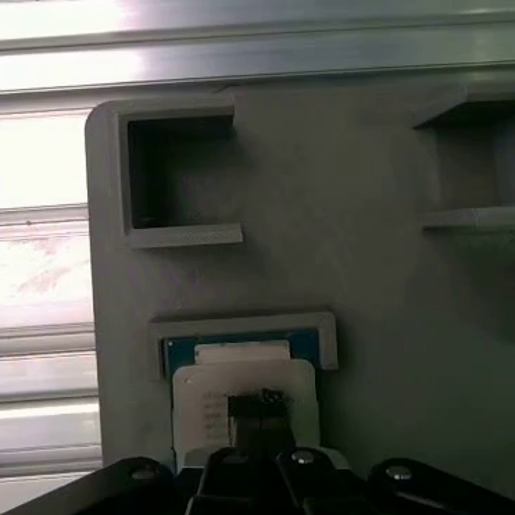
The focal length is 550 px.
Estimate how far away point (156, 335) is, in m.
0.166
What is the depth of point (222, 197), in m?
0.180
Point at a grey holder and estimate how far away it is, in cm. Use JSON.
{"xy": [514, 163], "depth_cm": 17.0}
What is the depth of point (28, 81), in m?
0.186
